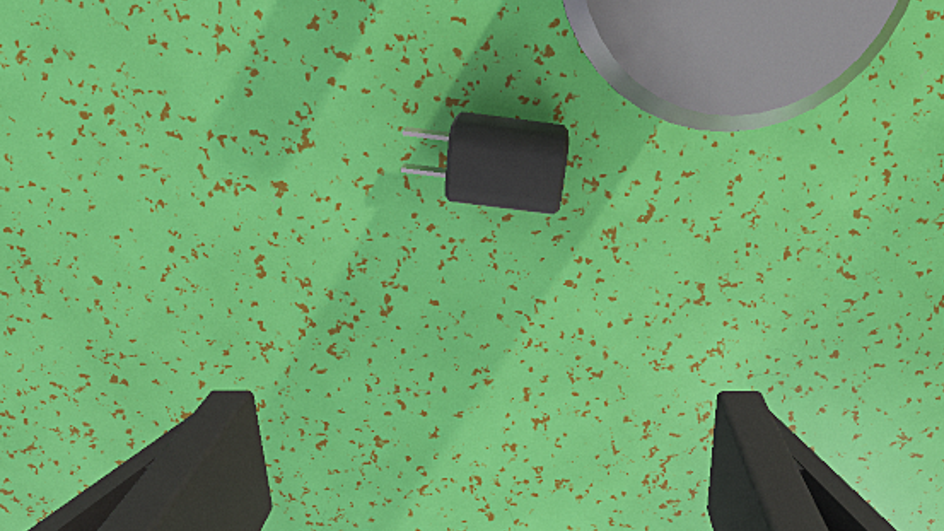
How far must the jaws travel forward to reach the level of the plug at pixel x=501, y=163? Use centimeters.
about 14.5 cm
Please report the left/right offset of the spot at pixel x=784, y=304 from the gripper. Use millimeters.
right by 99 mm
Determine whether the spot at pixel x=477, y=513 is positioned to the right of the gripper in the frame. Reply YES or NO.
NO
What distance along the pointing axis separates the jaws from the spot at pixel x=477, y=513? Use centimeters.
about 17.7 cm
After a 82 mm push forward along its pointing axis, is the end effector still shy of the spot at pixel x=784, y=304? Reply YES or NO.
YES
